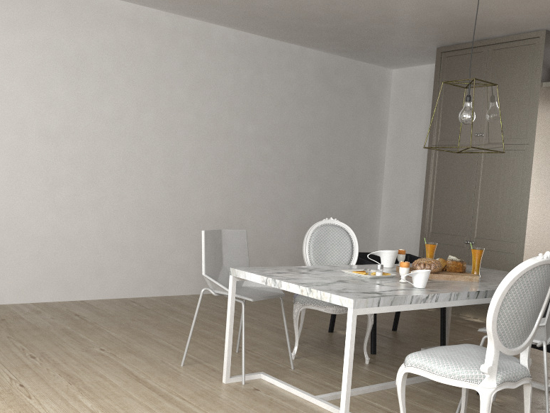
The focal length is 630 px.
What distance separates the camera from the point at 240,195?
19.1 feet

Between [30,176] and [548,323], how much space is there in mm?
3660

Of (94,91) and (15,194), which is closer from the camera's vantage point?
(15,194)

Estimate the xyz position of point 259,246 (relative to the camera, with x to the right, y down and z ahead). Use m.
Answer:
(-0.15, 0.38, 5.98)

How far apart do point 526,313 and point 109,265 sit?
3.57 m

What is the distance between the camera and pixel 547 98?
16.5ft

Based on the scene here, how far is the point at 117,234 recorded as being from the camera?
16.7ft

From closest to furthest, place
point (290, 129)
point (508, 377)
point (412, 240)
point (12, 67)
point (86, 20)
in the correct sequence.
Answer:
point (508, 377) → point (12, 67) → point (86, 20) → point (290, 129) → point (412, 240)

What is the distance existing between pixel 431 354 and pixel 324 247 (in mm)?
1610

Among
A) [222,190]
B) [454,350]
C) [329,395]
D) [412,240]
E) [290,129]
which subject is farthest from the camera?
[412,240]

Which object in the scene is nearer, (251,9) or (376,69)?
(251,9)

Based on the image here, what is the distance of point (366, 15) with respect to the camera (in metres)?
4.93

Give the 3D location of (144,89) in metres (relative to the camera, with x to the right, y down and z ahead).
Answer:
(-1.07, -0.95, 5.17)

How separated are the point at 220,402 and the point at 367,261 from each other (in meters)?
1.57

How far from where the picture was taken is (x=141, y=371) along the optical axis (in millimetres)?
3211

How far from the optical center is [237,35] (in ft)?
18.6

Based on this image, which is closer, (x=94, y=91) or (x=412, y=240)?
(x=94, y=91)

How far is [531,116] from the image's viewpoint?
5037 mm

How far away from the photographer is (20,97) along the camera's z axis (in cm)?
459

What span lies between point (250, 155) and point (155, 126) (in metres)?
0.99

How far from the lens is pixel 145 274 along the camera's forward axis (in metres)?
5.28

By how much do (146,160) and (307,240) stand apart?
6.09 ft

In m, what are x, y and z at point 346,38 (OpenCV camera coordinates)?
(0.64, -1.50, 5.71)
